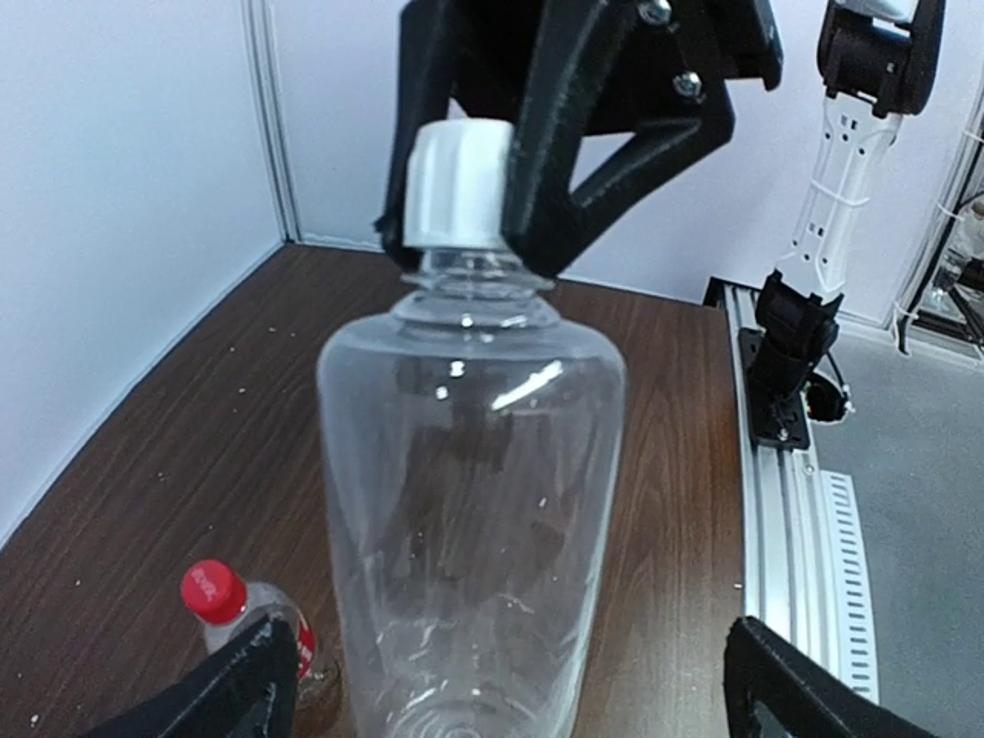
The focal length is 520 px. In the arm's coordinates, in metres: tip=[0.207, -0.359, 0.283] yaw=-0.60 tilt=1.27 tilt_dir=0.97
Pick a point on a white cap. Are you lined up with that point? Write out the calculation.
White cap: at (455, 177)
Where the gripper would land if it went straight down: (510, 653)
Offset right in the image ≈ -0.010 m
Offset up in the image ≈ 0.056 m
Image right, in the arm's axes = (cos(yaw), sin(yaw)) = (cos(-0.60), sin(-0.60)) = (0.825, -0.565)
Image up, in the arm's axes = (-sin(yaw), cos(yaw)) = (0.565, 0.825)
Move = offset right · image right + offset up · image up = -0.010 · (0.825, -0.565) + 0.056 · (0.565, 0.825) = (0.023, 0.052) m
New position = tip + move = (0.207, -0.359) + (0.023, 0.052) = (0.230, -0.307) m
Length of the move = √(0.023² + 0.052²) = 0.057 m
Lined up (within 0.02 m)? 0.057 ≥ 0.02, so no
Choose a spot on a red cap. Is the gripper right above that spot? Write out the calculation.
Red cap: at (212, 592)
Where the gripper would land if it went straight down: (510, 653)
Offset right in the image ≈ -0.143 m
Offset up in the image ≈ 0.053 m
Image right, in the arm's axes = (cos(yaw), sin(yaw)) = (cos(-0.60), sin(-0.60)) = (0.825, -0.565)
Image up, in the arm's axes = (-sin(yaw), cos(yaw)) = (0.565, 0.825)
Move = offset right · image right + offset up · image up = -0.143 · (0.825, -0.565) + 0.053 · (0.565, 0.825) = (-0.088, 0.125) m
New position = tip + move = (0.207, -0.359) + (-0.088, 0.125) = (0.119, -0.234) m
Length of the move = √((-0.088)² + 0.125²) = 0.153 m
Lined up (within 0.02 m)? 0.153 ≥ 0.02, so no
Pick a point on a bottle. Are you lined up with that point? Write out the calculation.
Bottle: at (472, 406)
Where the gripper would land if it went straight down: (510, 653)
Offset right in the image ≈ -0.007 m
Offset up in the image ≈ 0.026 m
Image right, in the arm's axes = (cos(yaw), sin(yaw)) = (cos(-0.60), sin(-0.60)) = (0.825, -0.565)
Image up, in the arm's axes = (-sin(yaw), cos(yaw)) = (0.565, 0.825)
Move = offset right · image right + offset up · image up = -0.007 · (0.825, -0.565) + 0.026 · (0.565, 0.825) = (0.009, 0.025) m
New position = tip + move = (0.207, -0.359) + (0.009, 0.025) = (0.216, -0.334) m
Length of the move = √(0.009² + 0.025²) = 0.027 m
Lined up (within 0.02 m)? 0.027 ≥ 0.02, so no
